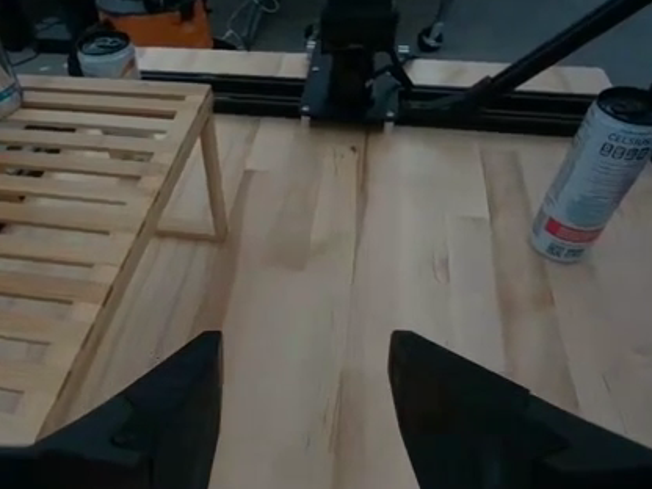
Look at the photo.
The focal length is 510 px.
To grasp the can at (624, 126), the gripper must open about 5.5 centimeters.
